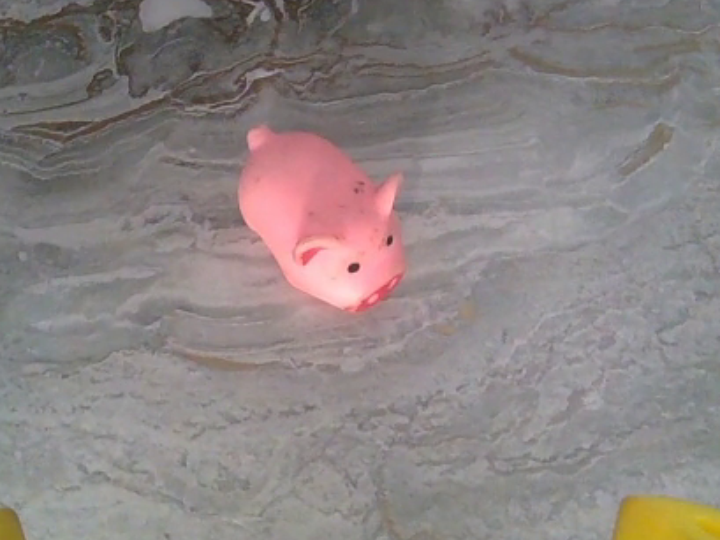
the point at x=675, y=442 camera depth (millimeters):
177
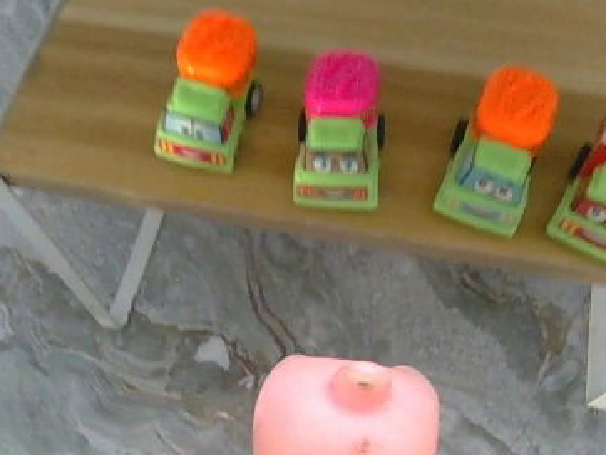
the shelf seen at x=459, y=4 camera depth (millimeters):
282
